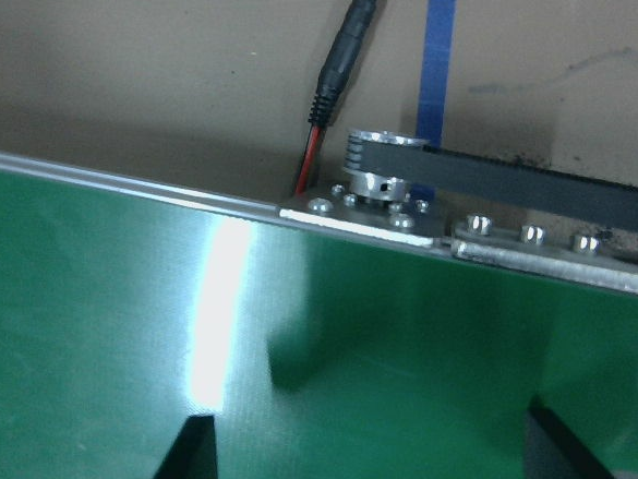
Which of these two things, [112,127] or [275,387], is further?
[112,127]

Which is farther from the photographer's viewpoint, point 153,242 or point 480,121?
point 480,121

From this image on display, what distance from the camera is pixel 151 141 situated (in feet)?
0.746

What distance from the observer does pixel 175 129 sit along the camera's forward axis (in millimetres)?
223

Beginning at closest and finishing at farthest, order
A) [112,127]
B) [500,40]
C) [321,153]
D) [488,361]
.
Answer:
[488,361]
[500,40]
[321,153]
[112,127]

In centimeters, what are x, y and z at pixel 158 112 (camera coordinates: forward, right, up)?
(22.4, -7.1, 5.6)

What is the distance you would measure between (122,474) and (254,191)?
0.119m

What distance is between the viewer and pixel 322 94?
195mm

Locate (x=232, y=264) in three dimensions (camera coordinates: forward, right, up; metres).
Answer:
(0.153, -0.026, -0.008)

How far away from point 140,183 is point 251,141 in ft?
0.205

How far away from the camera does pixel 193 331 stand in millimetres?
162

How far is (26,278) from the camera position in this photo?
0.175 metres

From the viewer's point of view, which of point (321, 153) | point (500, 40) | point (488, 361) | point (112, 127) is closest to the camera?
point (488, 361)

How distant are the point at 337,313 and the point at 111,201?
78 mm

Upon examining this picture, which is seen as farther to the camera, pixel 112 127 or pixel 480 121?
pixel 112 127

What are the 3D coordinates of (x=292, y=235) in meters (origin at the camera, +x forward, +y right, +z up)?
(0.145, -0.008, 0.001)

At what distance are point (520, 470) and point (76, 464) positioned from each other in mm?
154

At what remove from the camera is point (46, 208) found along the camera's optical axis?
0.166 metres

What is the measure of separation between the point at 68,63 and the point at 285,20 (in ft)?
0.342

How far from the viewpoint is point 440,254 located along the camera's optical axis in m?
0.137

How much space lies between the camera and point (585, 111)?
182mm

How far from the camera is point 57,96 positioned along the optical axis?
0.234m

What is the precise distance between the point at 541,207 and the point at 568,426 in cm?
6.1
